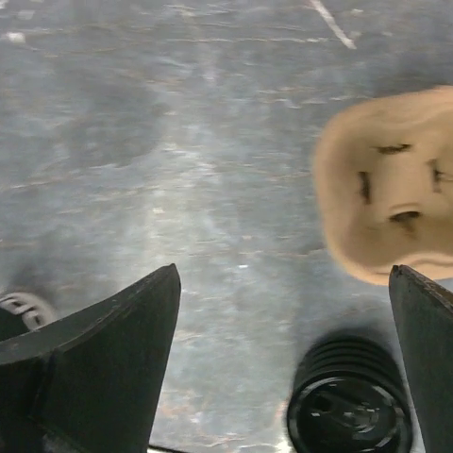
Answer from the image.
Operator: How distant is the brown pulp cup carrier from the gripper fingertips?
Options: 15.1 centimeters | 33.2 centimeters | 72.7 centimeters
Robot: 15.1 centimeters
